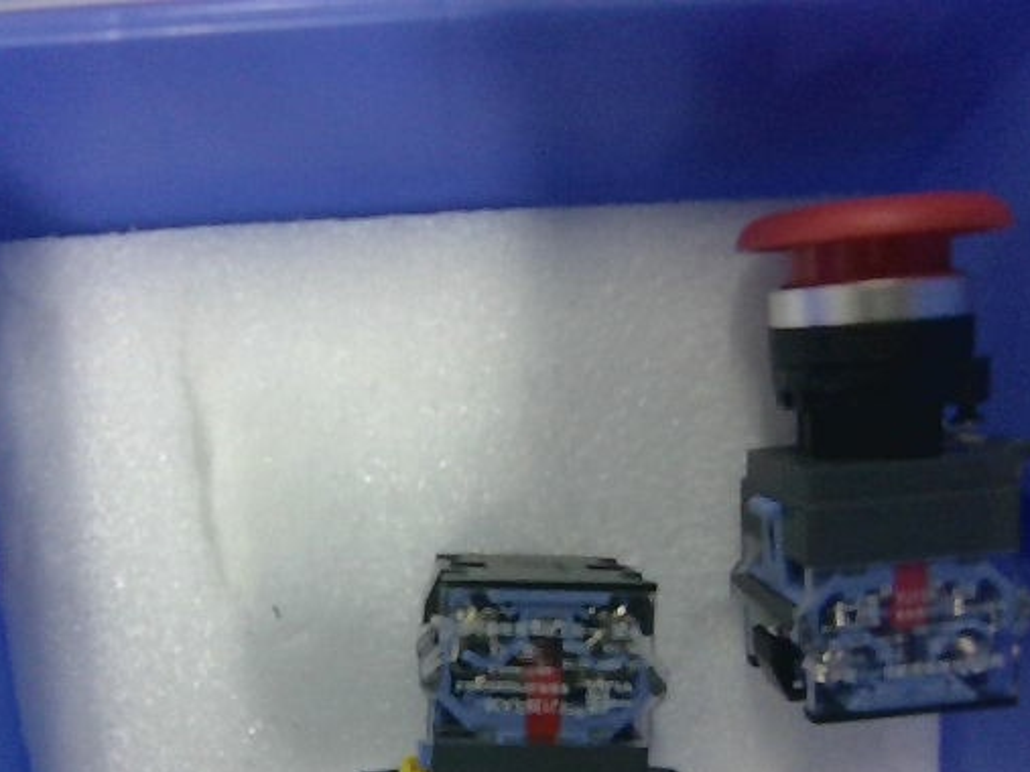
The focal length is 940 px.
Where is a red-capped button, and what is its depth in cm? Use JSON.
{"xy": [870, 238], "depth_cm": 14.0}
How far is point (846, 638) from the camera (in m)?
0.147
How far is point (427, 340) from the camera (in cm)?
17.5
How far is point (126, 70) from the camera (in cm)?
13.5
